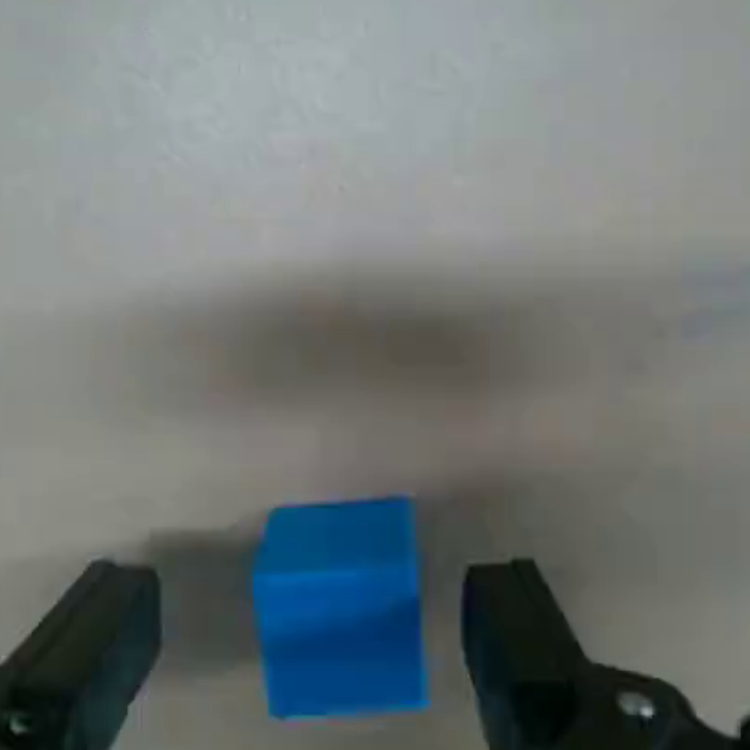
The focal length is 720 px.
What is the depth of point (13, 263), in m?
0.168
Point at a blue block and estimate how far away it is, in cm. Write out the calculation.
Location: (338, 608)
Edge pixels: (329, 505), (346, 713)
Span in the image = √((346 - 329)² + (713 - 505)²) = 209 px
Actual span ≈ 4.6 cm
Depth = focal length × actual span / span in the image = 720 × 4.6 / 209 = 15.8 cm
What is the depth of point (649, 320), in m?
0.171
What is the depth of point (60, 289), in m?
0.169
